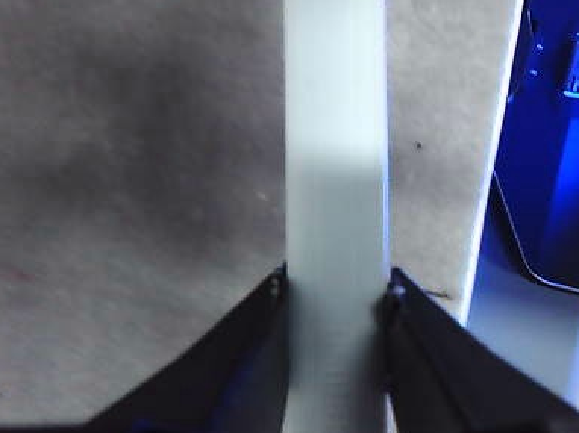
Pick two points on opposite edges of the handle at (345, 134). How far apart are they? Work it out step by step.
True span ~ 1.8 cm
Opposite edges: (285, 135), (388, 134)
Span in the image = sqrt((388 - 285)**2 + (135 - 134)**2) = 103 px
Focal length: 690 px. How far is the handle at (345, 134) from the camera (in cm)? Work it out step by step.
Depth = focal length * true span / span in the image = 690 * 1.8 / 103 = 12.1 cm
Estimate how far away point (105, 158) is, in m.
0.230
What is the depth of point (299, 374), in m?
0.119
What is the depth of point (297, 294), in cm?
11.9
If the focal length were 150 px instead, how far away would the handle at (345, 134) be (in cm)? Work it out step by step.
Depth = focal length * true span / span in the image = 150 * 1.8 / 103 = 2.6 cm
